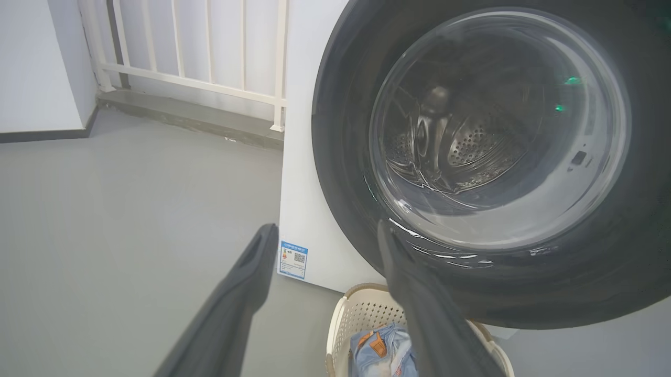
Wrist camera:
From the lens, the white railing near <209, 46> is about 1291 mm away.
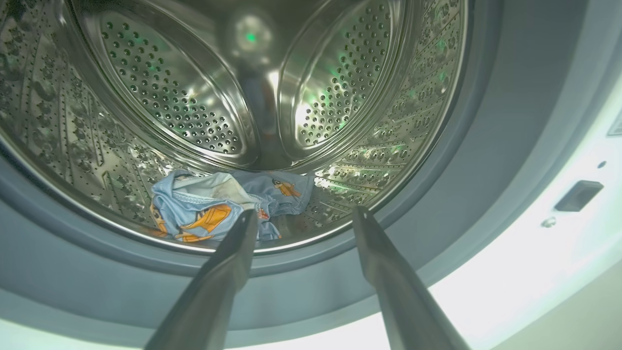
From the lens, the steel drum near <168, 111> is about 404 mm away.
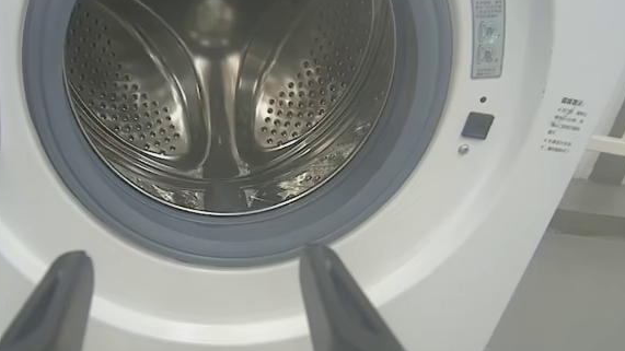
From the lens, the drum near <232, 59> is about 739 mm away.
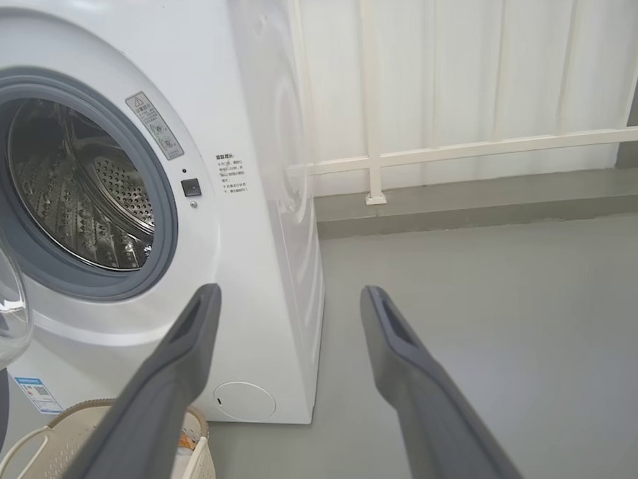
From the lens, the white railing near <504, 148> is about 1280 mm away.
